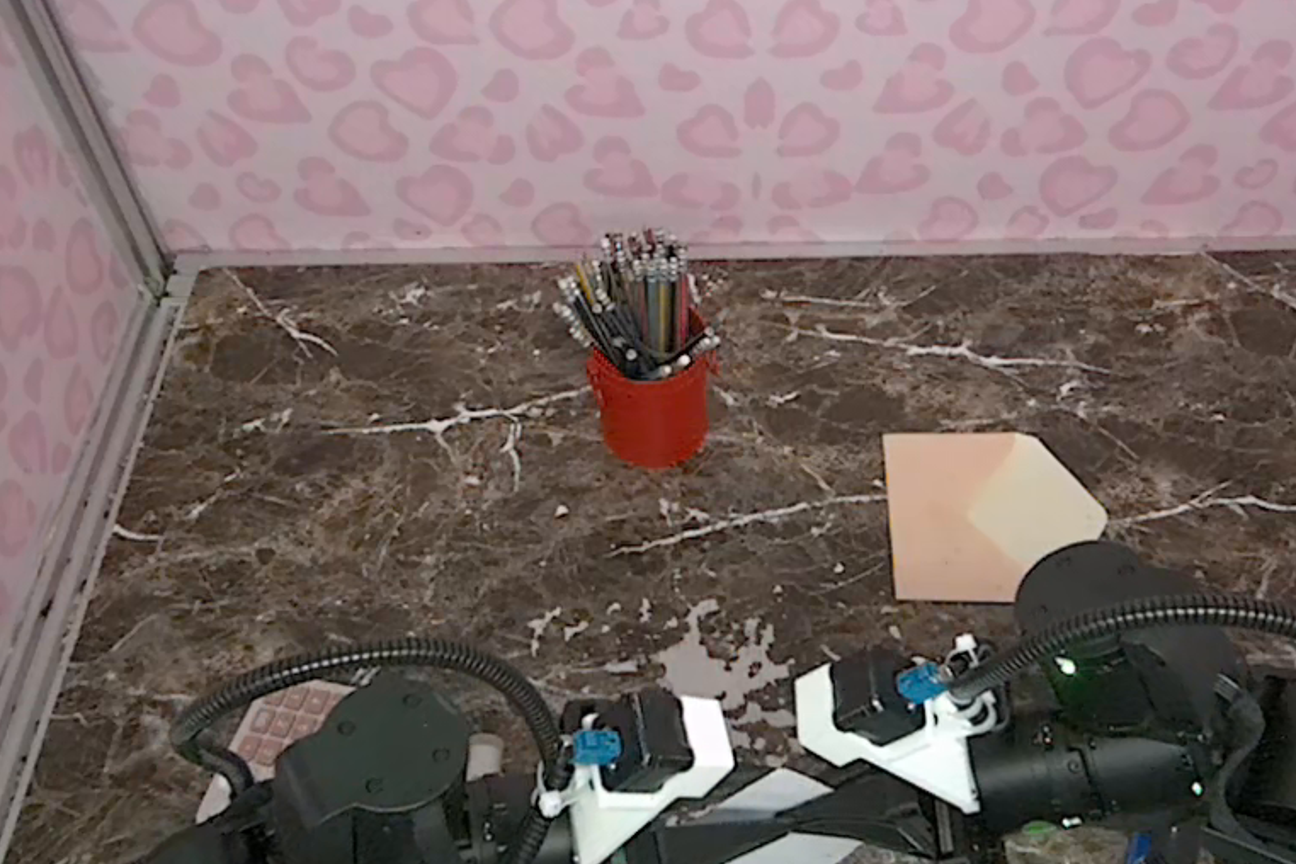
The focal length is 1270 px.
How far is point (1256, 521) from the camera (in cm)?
104.2
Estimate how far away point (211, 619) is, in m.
0.99
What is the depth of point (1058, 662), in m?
0.50
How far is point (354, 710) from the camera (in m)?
0.49
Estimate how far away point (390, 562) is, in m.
1.02
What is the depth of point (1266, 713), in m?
0.53
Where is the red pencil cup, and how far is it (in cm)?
(645, 434), 108.6 cm
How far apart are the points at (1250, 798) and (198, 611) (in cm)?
78.3
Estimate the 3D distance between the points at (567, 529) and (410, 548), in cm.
12.7
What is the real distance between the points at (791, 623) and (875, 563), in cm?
8.6
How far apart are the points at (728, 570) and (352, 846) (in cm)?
55.3
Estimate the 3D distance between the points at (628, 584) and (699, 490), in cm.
10.6
